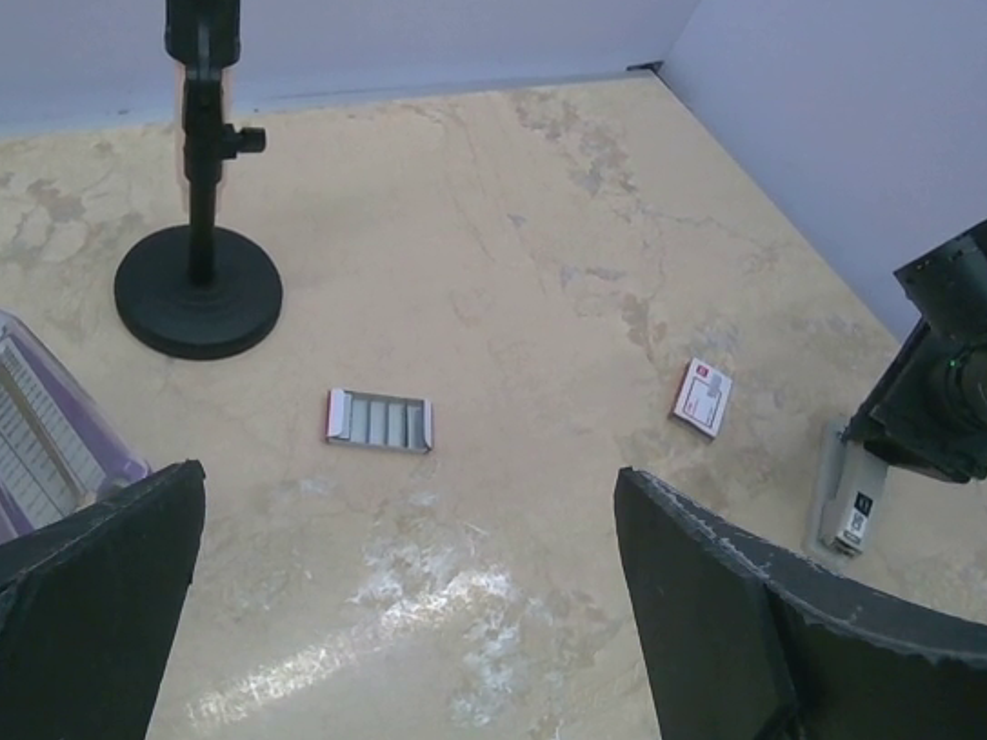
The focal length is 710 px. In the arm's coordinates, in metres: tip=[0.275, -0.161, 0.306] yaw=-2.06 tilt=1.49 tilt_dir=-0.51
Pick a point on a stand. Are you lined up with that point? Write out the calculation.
Stand: pixel (195, 288)
Where the gripper would land if it went straight down: (290, 733)
Offset right in the image ≈ -0.100 m
Offset up in the image ≈ 0.272 m
Image right, in the arm's axes = (cos(yaw), sin(yaw)) = (cos(-2.06), sin(-2.06)) = (-0.470, -0.883)
Image up, in the arm's axes = (-sin(yaw), cos(yaw)) = (0.883, -0.470)
Move = offset right · image right + offset up · image up = -0.100 · (-0.470, -0.883) + 0.272 · (0.883, -0.470) = (0.287, -0.040) m
Target = tip + move = (0.275, -0.161) + (0.287, -0.040) = (0.562, -0.201) m
Distance to move = √(0.287² + (-0.040)²) = 0.290 m
Lined up (within 0.02 m)? 0.290 ≥ 0.02, so no
